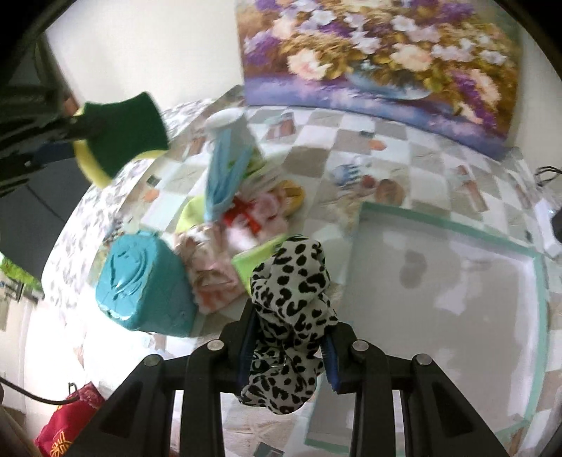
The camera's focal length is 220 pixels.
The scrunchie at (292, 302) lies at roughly 0.087 metres from the camera.
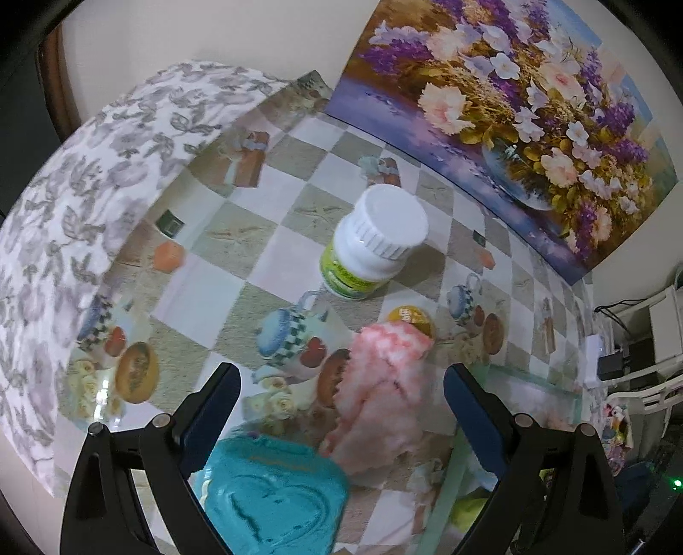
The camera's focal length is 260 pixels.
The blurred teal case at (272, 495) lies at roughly 0.096 metres from the camera.
